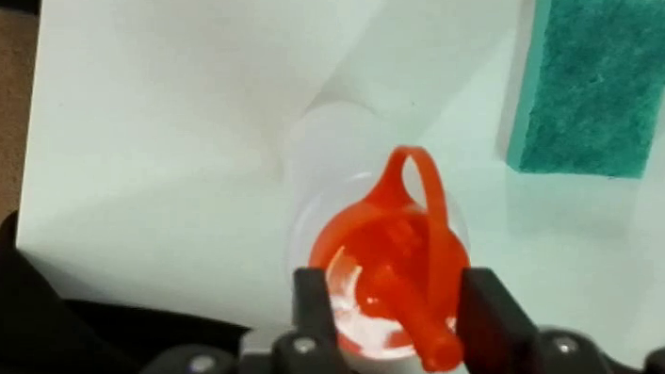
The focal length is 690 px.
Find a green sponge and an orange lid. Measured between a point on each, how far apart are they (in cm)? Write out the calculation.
Green sponge: pixel (605, 36), depth ≈ 30.9 cm
Orange lid: pixel (396, 238), depth ≈ 18.6 cm
Offset in the image plane ≈ 14.8 cm
Depth offset = 30.9 - 18.6 = 12.3 cm
Distance = sqrt(offset in the image plane^2 + depth offset^2) = sqrt(14.8^2 + 12.3^2) = 19.2 cm
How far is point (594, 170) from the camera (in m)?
0.33
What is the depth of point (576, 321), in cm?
37.0
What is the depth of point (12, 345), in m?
0.34
